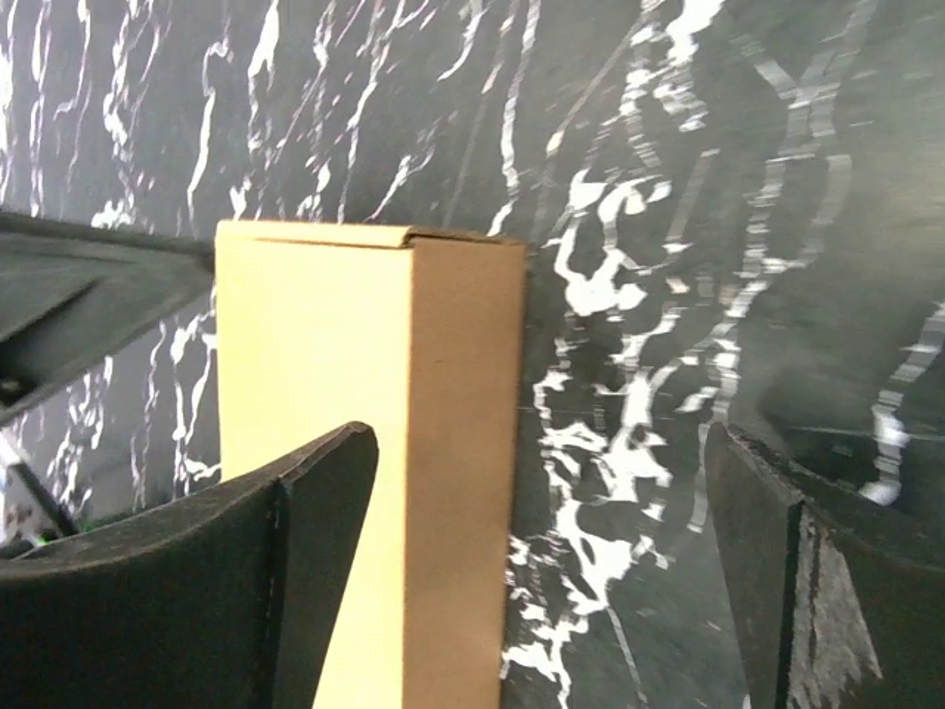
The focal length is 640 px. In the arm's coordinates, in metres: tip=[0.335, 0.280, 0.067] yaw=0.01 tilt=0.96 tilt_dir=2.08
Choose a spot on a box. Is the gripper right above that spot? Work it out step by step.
Box: pixel (341, 325)
Spot straight below the gripper: (635, 409)
Gap right in the picture: about -0.065 m
Gap up in the picture: about 0.025 m
Picture right, in the arm's axes = (cos(yaw), sin(yaw)) = (cos(0.01), sin(0.01)) = (1.000, 0.010)
Picture up, in the arm's axes = (-sin(yaw), cos(yaw)) = (-0.010, 1.000)
Move = gap right * picture right + gap up * picture up = -0.065 * (1.000, 0.010) + 0.025 * (-0.010, 1.000) = (-0.065, 0.024) m
Goal = tip + move = (0.335, 0.280) + (-0.065, 0.024) = (0.270, 0.304) m
Length of the move = sqrt((-0.065)^2 + 0.024^2) = 0.069 m
Lined up (within 0.02 m)? 0.069 >= 0.02, so no
